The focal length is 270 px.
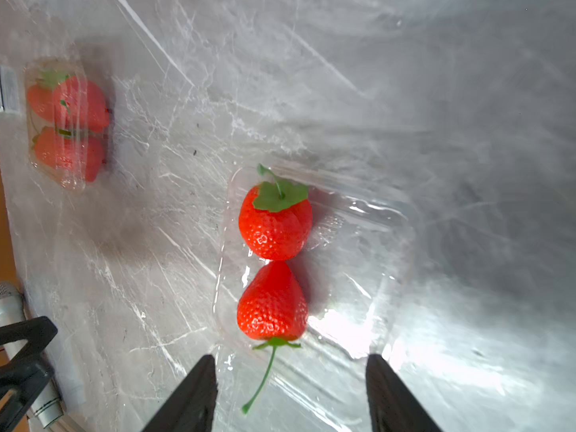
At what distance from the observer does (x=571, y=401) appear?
0.10 m

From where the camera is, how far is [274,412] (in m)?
0.18

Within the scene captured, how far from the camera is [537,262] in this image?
0.10 meters

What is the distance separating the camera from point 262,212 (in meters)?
0.14

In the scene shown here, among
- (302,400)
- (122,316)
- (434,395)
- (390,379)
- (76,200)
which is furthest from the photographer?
(76,200)

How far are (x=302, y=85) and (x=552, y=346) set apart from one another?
15.8cm

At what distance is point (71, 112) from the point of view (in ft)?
0.74

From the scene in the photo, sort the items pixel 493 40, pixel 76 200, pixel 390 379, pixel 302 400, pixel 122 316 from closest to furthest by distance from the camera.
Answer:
pixel 390 379 → pixel 493 40 → pixel 302 400 → pixel 122 316 → pixel 76 200

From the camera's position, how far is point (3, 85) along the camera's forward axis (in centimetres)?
41.2

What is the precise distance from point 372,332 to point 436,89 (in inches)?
4.53

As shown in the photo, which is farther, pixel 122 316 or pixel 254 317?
pixel 122 316

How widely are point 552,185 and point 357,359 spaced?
11.6cm

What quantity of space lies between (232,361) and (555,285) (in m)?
0.20

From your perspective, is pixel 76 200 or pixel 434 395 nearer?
pixel 434 395

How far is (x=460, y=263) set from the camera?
0.12 metres

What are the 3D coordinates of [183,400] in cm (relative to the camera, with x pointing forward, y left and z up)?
(7.2, 2.8, -4.7)

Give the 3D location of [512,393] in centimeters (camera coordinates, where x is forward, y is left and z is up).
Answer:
(11.2, -9.6, -7.1)

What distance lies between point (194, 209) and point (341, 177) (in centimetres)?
12.1

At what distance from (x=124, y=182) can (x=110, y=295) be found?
0.409 feet

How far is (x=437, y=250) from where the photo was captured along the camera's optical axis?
12.2 cm

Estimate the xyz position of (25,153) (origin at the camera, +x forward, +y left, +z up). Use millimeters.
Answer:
(392, 381, 84)

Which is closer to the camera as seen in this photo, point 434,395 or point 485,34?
point 485,34

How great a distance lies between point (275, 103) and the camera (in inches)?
6.32
